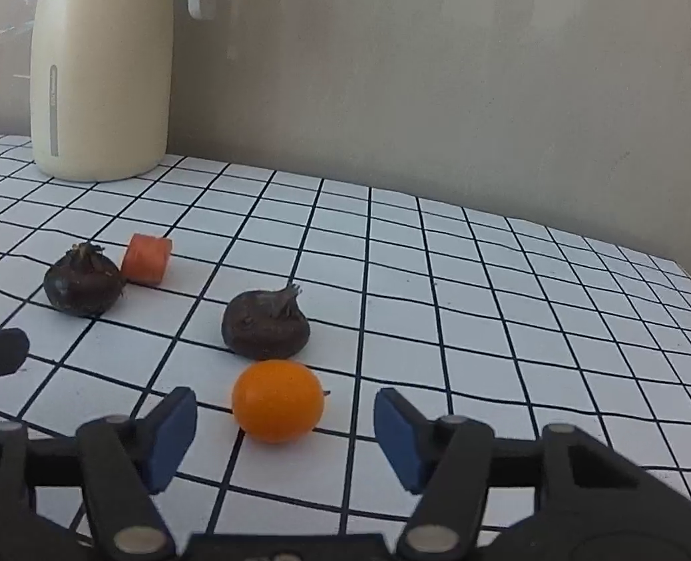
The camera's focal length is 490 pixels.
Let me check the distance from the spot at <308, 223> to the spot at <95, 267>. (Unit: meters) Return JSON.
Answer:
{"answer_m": 0.187}
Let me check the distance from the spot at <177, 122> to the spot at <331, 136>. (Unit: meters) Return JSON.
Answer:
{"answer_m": 0.166}
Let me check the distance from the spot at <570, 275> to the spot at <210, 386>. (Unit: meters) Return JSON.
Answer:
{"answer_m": 0.326}
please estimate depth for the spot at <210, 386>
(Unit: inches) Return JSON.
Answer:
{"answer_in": 8.7}
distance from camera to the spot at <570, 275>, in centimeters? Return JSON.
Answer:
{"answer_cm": 40.7}
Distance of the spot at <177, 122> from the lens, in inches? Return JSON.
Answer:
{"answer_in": 19.3}
